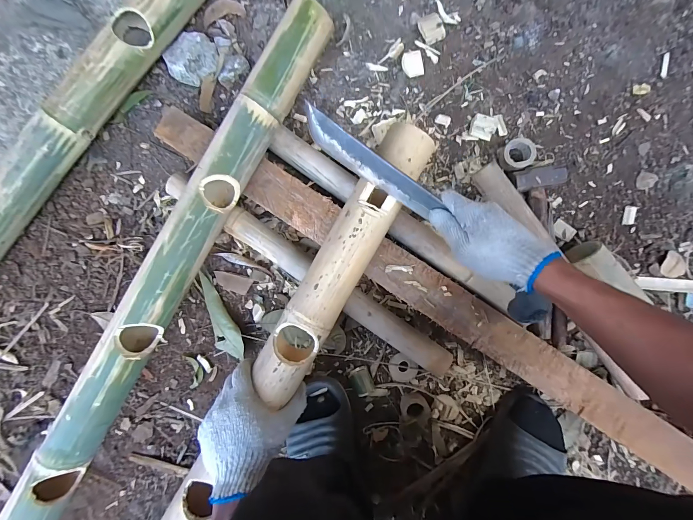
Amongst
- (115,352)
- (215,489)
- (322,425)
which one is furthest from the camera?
(322,425)

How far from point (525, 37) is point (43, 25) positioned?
73.3cm

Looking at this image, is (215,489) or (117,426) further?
(117,426)

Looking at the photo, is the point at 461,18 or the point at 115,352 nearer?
the point at 115,352

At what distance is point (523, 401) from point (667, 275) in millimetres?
320

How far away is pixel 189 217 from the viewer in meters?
0.415

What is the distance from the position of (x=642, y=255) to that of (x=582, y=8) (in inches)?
16.08

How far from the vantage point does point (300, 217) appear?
48.1cm

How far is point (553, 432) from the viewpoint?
0.477 m

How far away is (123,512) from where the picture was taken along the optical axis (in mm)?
534

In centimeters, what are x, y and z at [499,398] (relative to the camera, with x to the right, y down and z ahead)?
(25.6, 23.2, 51.4)

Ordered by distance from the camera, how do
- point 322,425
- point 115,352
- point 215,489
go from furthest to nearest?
1. point 322,425
2. point 115,352
3. point 215,489

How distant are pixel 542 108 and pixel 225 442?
0.686 metres

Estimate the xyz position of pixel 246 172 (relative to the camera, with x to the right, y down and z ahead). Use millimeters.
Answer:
(-143, -126, 438)

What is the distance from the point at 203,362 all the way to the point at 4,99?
49.3 cm

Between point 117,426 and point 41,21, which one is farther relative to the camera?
point 117,426

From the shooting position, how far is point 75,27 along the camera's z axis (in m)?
0.461

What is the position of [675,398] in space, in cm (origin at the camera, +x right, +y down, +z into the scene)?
(29.5, 12.4, 27.6)

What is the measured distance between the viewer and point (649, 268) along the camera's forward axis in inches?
20.09

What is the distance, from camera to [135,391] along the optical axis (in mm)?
527

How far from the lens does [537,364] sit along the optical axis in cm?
46.5

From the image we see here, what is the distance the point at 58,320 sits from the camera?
0.528 m

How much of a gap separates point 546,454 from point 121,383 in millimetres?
627
